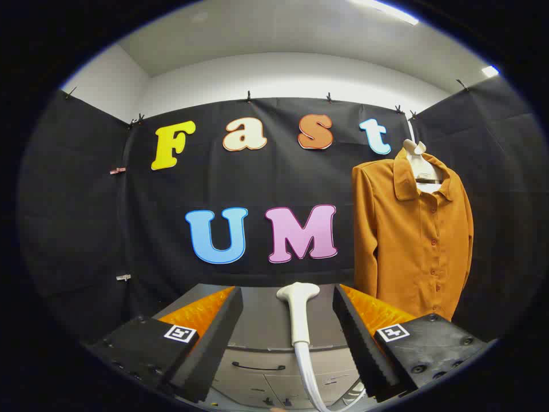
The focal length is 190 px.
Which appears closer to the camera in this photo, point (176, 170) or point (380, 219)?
point (380, 219)

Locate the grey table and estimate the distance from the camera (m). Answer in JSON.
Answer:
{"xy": [262, 320], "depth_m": 0.350}

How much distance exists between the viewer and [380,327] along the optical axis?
0.219 ft

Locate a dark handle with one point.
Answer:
(258, 366)

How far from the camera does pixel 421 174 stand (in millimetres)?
380

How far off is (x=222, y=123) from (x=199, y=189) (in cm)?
44.9

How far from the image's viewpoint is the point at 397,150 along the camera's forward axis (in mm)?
987

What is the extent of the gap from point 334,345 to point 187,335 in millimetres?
314

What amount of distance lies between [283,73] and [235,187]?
102.9 cm

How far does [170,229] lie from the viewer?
884 millimetres

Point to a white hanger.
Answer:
[418,158]

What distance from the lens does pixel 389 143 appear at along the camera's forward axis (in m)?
0.988

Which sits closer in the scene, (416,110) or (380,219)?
(380,219)

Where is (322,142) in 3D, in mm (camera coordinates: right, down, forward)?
(258, -409, 959)

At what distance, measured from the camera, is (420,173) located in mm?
382

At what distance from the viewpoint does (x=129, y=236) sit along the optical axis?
0.849 m

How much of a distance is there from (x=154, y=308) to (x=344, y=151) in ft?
5.285

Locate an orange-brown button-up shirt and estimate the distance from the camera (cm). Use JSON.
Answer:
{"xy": [414, 240], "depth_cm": 34.7}

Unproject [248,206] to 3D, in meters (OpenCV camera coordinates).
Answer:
(-0.128, 0.001, 0.915)

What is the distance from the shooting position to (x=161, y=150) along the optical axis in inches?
35.70

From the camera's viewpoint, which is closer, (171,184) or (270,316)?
(270,316)
